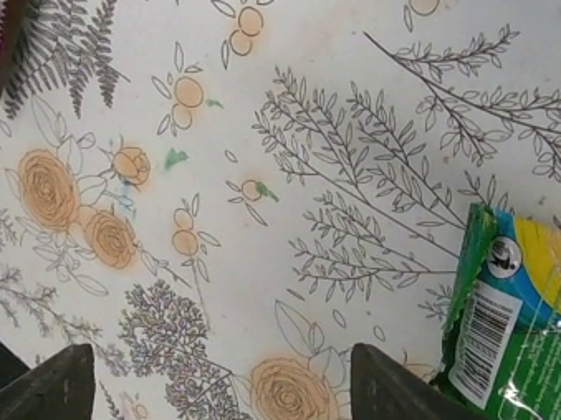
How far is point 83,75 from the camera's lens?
0.877 feet

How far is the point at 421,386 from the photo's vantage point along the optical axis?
0.11 m

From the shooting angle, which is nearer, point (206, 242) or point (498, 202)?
point (498, 202)

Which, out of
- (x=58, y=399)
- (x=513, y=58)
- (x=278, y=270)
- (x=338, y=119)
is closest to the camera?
(x=58, y=399)

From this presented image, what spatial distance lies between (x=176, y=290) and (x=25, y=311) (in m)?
0.11

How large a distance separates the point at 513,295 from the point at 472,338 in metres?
0.02

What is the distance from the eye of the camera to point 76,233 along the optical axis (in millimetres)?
297

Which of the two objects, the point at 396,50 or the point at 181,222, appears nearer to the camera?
the point at 396,50

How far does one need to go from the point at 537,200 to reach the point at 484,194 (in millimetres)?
15

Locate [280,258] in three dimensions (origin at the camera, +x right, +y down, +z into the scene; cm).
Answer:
(0.0, 1.9, 24.5)

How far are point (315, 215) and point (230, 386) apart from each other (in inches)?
3.65

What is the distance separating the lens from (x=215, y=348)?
0.28 m

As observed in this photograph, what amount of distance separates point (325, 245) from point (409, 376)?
0.12m

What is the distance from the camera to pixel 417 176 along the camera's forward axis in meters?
0.21

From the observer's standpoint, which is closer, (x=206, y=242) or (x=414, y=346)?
(x=414, y=346)

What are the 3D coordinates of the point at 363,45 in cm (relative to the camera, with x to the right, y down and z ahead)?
(2.5, -5.0, 20.8)

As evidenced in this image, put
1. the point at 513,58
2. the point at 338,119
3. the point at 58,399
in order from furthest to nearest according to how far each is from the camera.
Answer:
the point at 338,119 > the point at 513,58 > the point at 58,399

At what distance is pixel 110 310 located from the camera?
0.30m

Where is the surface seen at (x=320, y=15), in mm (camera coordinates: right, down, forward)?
(12, -60, 212)

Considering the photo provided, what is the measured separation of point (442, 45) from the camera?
0.20 m

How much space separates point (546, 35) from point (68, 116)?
7.37 inches

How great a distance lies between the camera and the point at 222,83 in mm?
236

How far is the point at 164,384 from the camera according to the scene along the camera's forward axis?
11.71 inches
